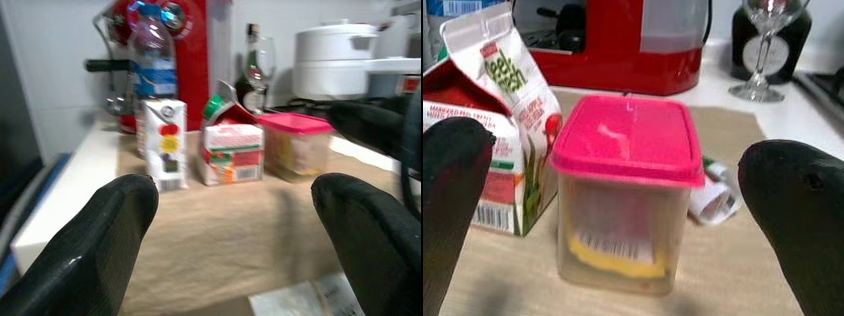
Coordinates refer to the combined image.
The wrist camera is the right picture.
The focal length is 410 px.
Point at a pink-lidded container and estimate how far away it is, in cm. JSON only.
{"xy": [626, 191], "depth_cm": 15.9}
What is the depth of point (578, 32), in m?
0.491
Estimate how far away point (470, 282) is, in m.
0.182
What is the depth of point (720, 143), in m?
0.340
